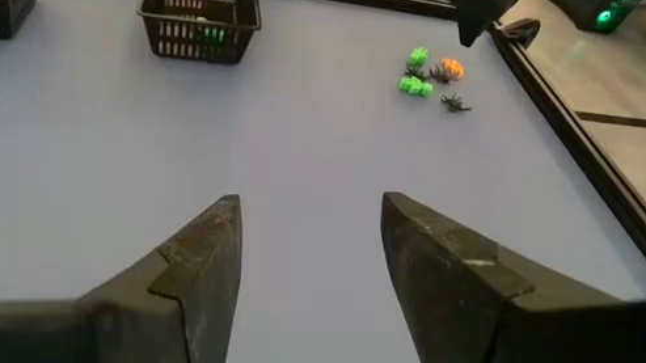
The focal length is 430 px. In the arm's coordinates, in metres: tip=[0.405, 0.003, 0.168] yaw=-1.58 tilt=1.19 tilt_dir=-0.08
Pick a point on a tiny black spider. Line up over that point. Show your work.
Tiny black spider: pixel (451, 101)
Going straight down, the gripper lands: below the picture
Offset right in the picture ≈ 0.216 m
Offset up in the picture ≈ 0.303 m
Picture right, in the arm's axes = (cos(yaw), sin(yaw)) = (cos(-1.58), sin(-1.58)) = (-0.009, -1.000)
Picture up, in the arm's axes = (-sin(yaw), cos(yaw)) = (1.000, -0.009)
Move = offset right × picture right + offset up × picture up = 0.216 × (-0.009, -1.000) + 0.303 × (1.000, -0.009) = (0.301, -0.219) m
Target = tip + move = (0.405, 0.003) + (0.301, -0.219) = (0.706, -0.216) m
Length of the move = √(0.301² + (-0.219)²) = 0.372 m
Already lined up (within 0.02 m)? 0.372 ≥ 0.02, so no
